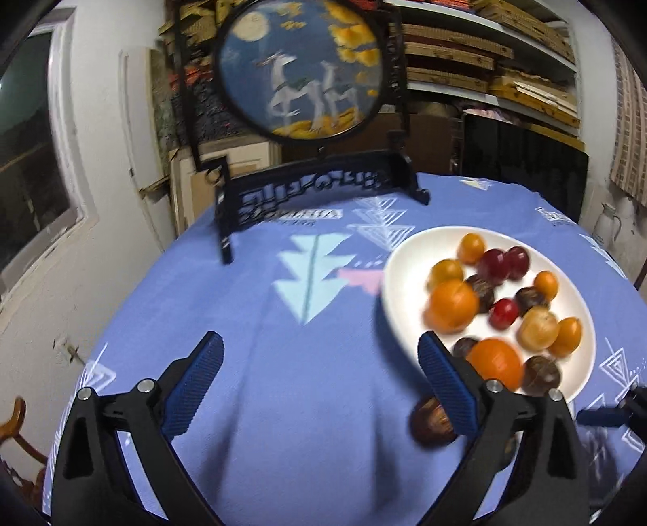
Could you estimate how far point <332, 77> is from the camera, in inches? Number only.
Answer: 12.5
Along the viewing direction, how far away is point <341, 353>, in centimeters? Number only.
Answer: 20.4
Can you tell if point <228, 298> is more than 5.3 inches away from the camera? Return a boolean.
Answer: True
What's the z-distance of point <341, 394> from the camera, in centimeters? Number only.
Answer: 17.2
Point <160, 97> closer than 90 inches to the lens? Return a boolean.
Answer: True
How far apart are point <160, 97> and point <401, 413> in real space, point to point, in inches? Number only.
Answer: 63.3
